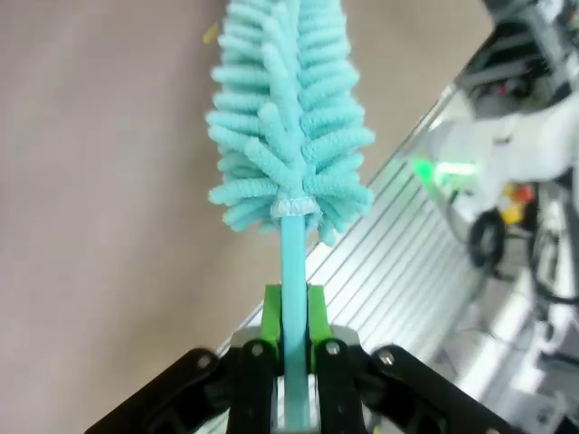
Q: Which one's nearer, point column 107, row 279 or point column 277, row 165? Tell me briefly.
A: Point column 277, row 165, by the look of it.
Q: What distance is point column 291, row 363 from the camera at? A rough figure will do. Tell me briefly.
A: Approximately 0.12 m.
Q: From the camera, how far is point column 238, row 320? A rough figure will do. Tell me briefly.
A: I'd say 0.31 m.
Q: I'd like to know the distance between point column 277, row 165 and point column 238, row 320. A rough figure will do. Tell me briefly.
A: Just about 0.24 m.
